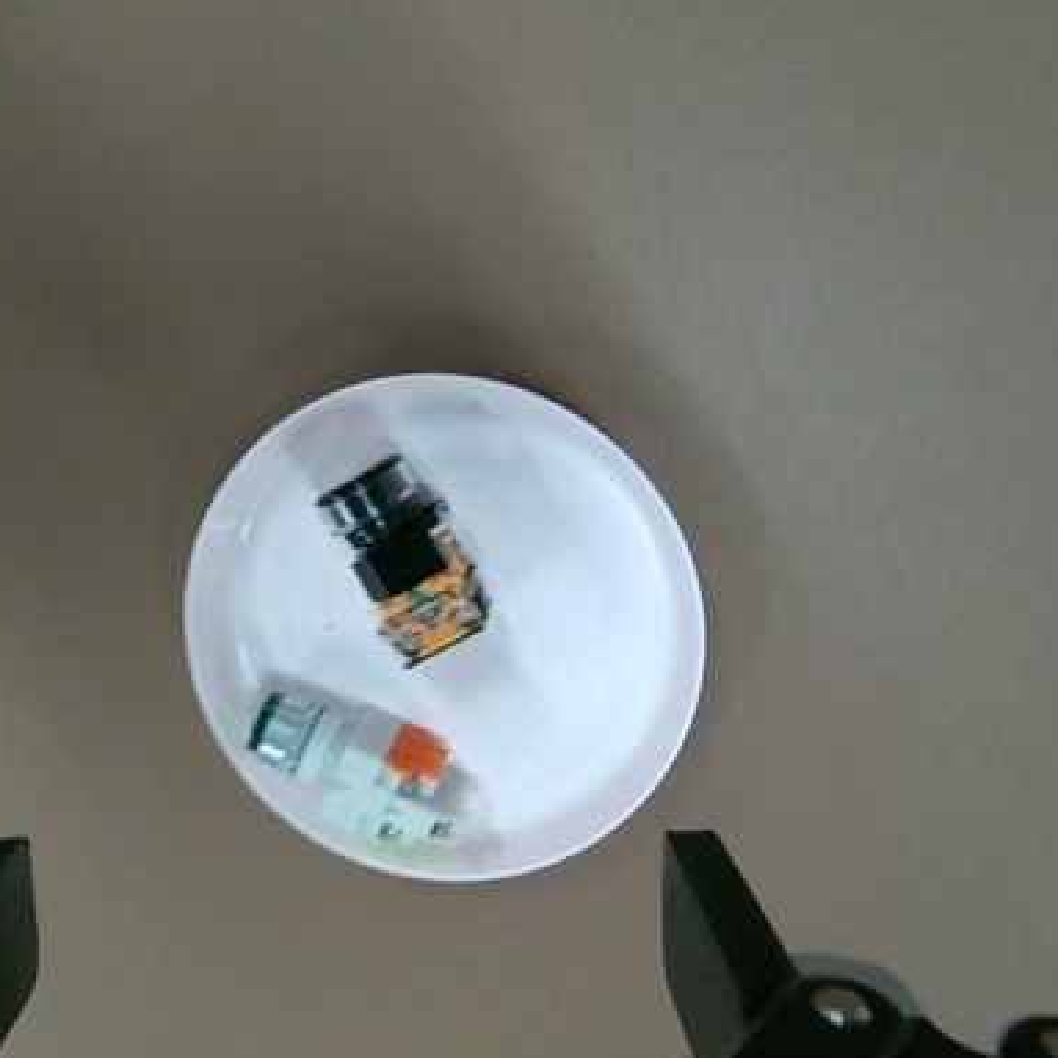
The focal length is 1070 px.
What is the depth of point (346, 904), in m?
0.416
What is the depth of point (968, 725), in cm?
36.3
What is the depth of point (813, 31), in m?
0.341
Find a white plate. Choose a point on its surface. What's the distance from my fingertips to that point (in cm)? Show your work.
Where the fingertips would meet: at (348, 852), depth ≈ 16.4 cm
White plate: at (562, 708), depth ≈ 38.1 cm
Forward = object depth - fingertip depth = 38.1 - 16.4 = 21.7 cm
Right of the fingertips ≈ 6.2 cm
Down from the fingertips ≈ 2.8 cm
Distance = √(forward² + right² + down²) = √(21.7² + 6.2² + 2.8²) = 22.7 cm
